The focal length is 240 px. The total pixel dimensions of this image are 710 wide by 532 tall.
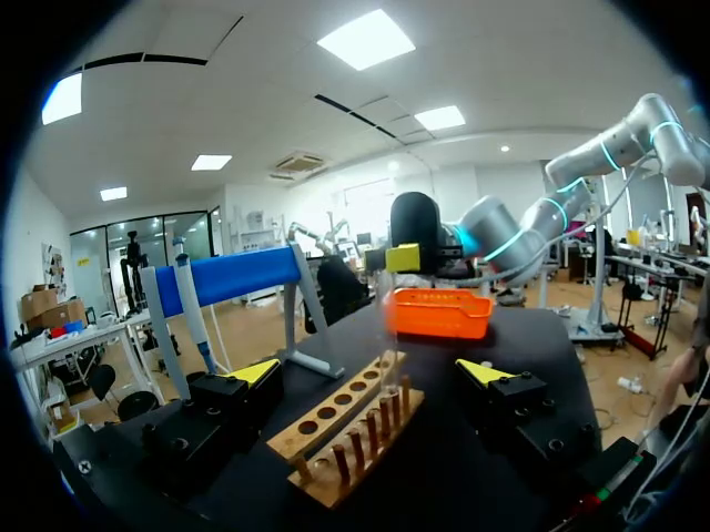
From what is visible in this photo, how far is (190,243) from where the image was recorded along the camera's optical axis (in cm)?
446.8

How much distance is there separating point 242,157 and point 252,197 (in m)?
1.50

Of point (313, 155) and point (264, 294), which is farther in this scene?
point (264, 294)

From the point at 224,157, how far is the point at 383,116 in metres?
2.46

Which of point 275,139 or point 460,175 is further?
point 460,175

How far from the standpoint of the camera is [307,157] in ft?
12.22

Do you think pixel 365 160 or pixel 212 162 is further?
pixel 365 160

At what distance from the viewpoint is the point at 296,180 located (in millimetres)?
4802

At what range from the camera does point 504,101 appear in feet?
6.31

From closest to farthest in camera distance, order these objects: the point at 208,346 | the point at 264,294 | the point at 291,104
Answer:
the point at 208,346, the point at 291,104, the point at 264,294

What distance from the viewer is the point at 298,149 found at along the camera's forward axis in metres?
3.29

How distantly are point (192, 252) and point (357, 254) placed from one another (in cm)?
453.3

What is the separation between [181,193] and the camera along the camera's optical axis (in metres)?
3.68

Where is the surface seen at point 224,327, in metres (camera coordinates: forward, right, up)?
(2.995, -2.110, -0.742)

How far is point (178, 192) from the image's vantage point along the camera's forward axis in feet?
11.67

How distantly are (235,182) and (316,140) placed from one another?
2.29 meters

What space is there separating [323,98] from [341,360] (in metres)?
2.62

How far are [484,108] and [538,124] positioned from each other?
1124 mm

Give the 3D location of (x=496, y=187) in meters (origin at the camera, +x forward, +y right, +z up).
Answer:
(4.316, 2.825, 1.961)

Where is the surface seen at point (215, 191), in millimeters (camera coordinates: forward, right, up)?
(4289, -3422, 1965)

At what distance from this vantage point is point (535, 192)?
153.32 inches

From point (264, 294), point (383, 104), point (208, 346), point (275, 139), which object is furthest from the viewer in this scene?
point (264, 294)

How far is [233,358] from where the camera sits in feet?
6.80
